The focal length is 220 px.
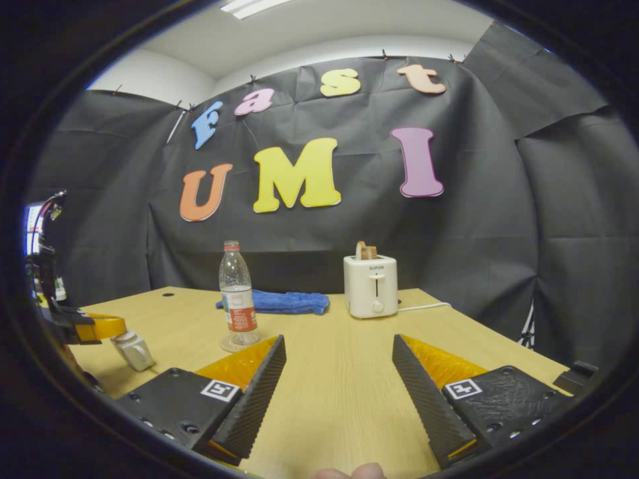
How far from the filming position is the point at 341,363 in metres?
0.293

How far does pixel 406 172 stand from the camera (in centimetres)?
63.8

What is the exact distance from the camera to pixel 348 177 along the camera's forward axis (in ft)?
2.360

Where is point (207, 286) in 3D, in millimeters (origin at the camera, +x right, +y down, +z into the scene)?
(-517, 236, 861)

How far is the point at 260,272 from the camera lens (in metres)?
0.789

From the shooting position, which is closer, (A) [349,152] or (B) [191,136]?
(A) [349,152]

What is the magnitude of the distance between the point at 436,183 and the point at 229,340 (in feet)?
2.472

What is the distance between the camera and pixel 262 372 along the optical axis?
0.091m

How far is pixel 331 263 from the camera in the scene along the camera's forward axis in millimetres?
730

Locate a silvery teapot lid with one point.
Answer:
[134, 350]

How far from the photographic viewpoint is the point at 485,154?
52.6 cm

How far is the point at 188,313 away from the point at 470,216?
0.948 meters

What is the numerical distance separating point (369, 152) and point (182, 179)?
1.000 m

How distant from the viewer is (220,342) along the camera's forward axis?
1.144 ft

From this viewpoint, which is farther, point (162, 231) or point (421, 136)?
point (162, 231)

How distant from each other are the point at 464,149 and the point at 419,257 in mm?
478

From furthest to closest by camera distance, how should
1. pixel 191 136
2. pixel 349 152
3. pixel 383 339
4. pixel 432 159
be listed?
pixel 191 136
pixel 349 152
pixel 432 159
pixel 383 339

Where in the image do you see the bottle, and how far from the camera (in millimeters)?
[237, 296], 365 millimeters

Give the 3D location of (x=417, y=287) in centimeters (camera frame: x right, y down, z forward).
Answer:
(34.2, 19.1, 68.2)
